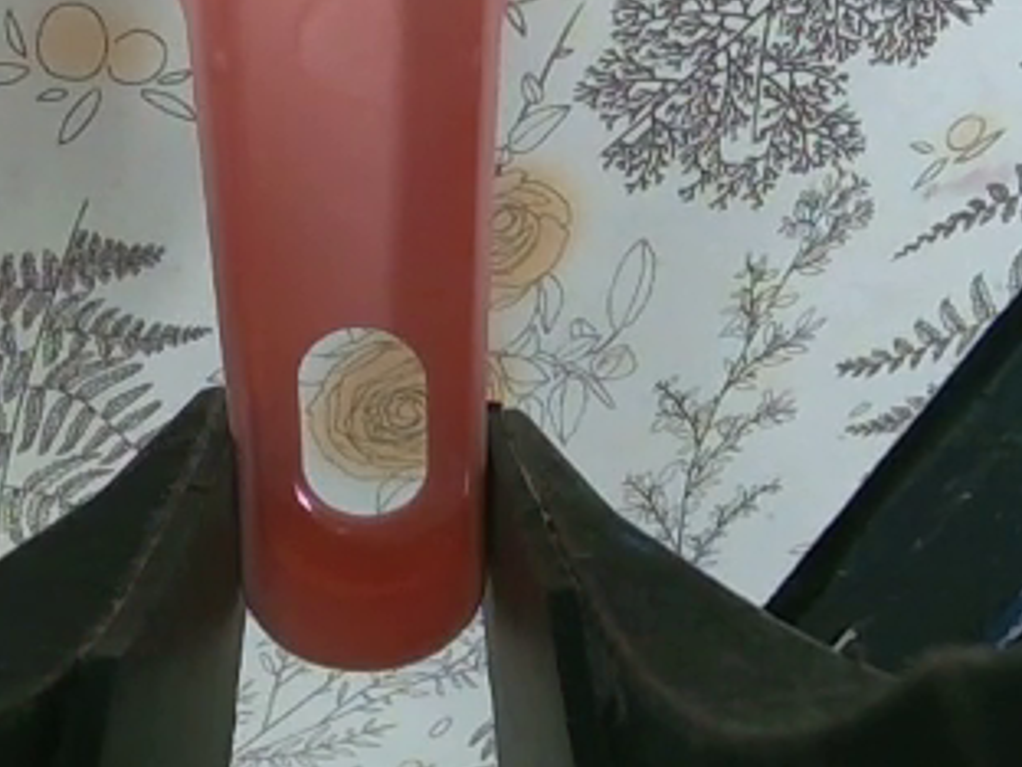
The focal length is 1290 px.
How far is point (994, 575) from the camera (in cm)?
32.6
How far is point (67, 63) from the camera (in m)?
0.197
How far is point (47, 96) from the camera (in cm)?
19.9
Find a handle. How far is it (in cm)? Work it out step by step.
Pixel: (348, 14)
Endpoints: (216, 275), (487, 266)
Apparent size = √((487 − 216)² + (275 − 266)²) = 271 px
Physical size ≈ 2.5 cm
Distance = focal length × physical size / apparent size = 1290 × 2.5 / 271 = 11.9 cm
